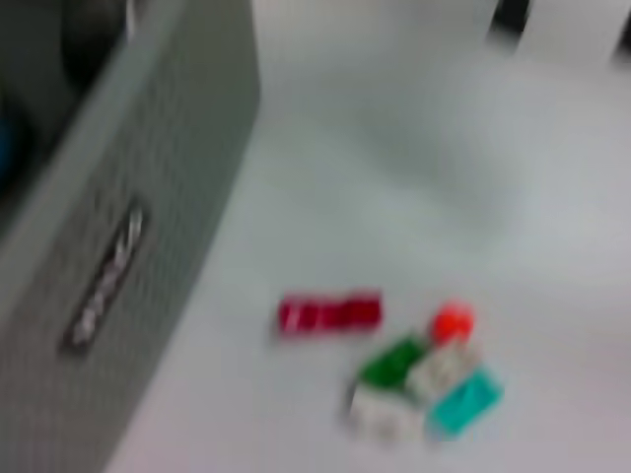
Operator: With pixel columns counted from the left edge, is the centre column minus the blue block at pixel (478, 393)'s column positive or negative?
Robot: negative
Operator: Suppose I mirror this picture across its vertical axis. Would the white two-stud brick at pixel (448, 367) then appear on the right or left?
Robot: left
